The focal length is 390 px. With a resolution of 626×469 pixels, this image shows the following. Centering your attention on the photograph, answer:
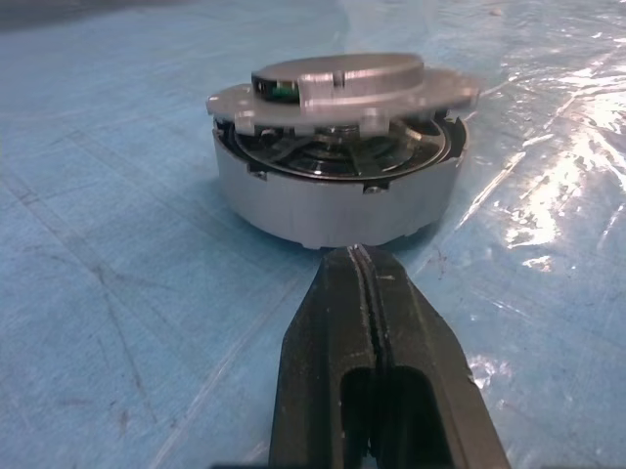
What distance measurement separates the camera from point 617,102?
25.5 centimetres

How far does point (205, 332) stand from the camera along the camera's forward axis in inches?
4.32

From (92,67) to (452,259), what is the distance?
29.1 centimetres

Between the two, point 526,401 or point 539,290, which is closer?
point 526,401

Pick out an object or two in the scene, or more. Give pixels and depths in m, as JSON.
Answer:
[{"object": "spoked rotor", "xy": [334, 154], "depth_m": 0.124}]

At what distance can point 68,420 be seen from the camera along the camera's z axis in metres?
0.090

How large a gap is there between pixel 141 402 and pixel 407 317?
0.070 m

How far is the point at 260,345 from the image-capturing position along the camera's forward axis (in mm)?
106

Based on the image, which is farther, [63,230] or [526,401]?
[63,230]

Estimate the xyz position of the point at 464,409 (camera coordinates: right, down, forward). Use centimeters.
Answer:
(2.2, 2.6, 5.7)

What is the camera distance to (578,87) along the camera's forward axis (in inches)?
10.80

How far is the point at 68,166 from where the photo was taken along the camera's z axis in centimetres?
17.9

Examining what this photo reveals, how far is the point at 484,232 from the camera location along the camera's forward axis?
14.9 centimetres

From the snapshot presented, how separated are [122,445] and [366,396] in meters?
0.061

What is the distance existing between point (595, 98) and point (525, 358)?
23.9 cm

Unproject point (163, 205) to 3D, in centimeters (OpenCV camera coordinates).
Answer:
(-6.1, -1.3, 15.7)

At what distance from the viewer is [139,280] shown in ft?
0.409

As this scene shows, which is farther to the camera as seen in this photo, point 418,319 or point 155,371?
point 155,371
